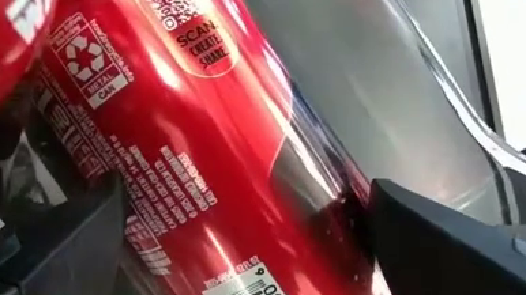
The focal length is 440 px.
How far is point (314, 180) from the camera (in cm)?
10.1
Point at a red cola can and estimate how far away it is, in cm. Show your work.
Location: (179, 109)
Endpoints: (132, 197), (295, 90)
Apparent size = √((295 − 132)² + (197 − 90)²) = 195 px
True size ≈ 4.6 cm
Distance from the camera = focal length × true size ÷ apparent size = 440 × 4.6 ÷ 195 = 10.4 cm
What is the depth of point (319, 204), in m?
0.100
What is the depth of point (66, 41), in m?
0.098
